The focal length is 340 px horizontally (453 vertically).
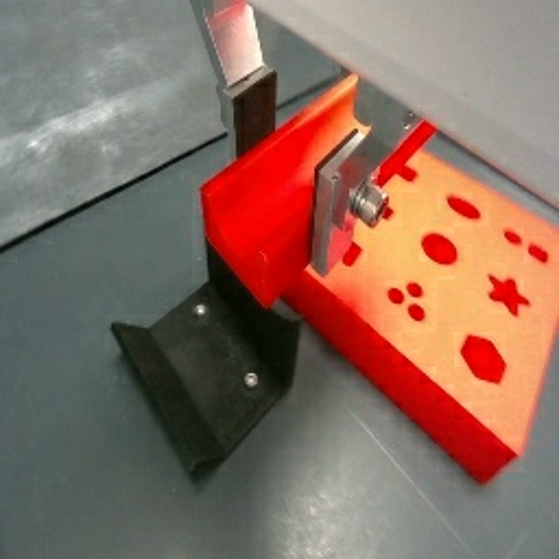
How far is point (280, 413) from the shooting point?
0.29 meters

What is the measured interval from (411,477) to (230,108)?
0.827 feet

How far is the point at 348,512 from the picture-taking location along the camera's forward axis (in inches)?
10.09

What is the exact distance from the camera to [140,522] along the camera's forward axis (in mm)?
245

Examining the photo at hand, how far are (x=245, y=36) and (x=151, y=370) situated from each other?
20.8cm

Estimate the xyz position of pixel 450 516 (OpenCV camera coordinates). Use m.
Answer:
(0.136, 0.136, 0.258)

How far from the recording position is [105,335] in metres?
0.32

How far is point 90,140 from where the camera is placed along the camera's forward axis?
41.2 centimetres

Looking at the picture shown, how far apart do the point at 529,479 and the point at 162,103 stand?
50.3 centimetres

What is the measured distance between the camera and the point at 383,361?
29.2 cm

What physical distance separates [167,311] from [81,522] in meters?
0.15

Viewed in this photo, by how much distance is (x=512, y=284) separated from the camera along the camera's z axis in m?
0.32

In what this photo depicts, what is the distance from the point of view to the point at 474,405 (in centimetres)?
25.2

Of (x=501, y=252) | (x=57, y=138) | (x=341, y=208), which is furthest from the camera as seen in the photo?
(x=57, y=138)

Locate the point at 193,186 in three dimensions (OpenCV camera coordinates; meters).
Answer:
(-0.104, -0.091, 0.444)

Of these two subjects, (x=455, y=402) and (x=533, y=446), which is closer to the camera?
(x=455, y=402)

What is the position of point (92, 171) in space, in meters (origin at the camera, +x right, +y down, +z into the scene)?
(-0.219, -0.098, 0.410)

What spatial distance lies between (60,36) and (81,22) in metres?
0.03

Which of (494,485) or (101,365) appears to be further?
(101,365)

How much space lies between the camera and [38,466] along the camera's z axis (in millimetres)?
260

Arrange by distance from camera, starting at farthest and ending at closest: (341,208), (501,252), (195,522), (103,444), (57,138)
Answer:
(57,138), (501,252), (103,444), (195,522), (341,208)

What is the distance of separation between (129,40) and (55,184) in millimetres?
174

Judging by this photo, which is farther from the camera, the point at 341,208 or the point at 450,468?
the point at 450,468
